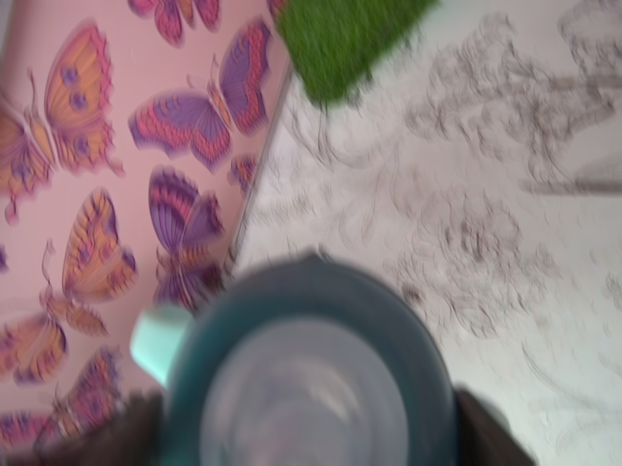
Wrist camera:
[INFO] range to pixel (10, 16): 41cm
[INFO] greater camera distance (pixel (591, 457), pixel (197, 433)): Pixel (591, 457)
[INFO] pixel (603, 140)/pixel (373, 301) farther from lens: Pixel (603, 140)
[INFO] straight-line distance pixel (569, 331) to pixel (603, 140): 16cm
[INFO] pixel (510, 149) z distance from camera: 37cm
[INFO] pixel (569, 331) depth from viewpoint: 33cm
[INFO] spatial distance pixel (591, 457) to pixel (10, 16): 70cm
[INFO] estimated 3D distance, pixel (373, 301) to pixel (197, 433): 5cm
